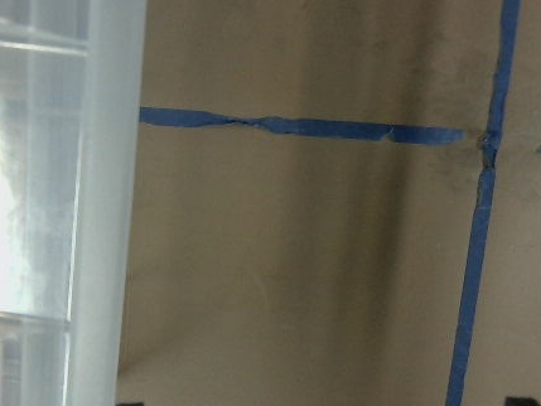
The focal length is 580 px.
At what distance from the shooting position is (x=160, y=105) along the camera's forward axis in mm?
339

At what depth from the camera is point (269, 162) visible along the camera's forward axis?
0.343m

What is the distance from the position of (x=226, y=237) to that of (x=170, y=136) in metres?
0.068

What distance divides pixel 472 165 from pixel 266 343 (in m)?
0.165

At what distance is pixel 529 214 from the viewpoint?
346 mm

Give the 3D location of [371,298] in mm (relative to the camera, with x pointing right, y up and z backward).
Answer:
(62, -59, -358)

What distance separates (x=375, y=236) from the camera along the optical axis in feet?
1.150

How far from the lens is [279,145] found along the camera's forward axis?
0.341 m

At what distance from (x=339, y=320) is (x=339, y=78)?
0.483 feet

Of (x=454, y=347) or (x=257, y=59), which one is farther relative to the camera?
(x=454, y=347)

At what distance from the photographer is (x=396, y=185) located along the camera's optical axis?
13.56 inches

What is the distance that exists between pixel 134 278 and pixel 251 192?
0.090 metres

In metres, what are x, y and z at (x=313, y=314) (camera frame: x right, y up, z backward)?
(0.027, -0.069, -0.361)

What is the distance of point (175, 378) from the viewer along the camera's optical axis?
14.62 inches

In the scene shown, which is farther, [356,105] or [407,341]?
[407,341]

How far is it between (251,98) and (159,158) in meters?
0.064

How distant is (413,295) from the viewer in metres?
0.357

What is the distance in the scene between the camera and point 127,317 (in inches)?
14.31

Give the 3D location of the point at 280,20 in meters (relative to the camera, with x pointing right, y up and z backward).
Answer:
(0.006, 0.103, -0.328)

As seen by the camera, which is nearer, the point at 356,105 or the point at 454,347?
the point at 356,105

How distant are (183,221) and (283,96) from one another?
0.312 ft
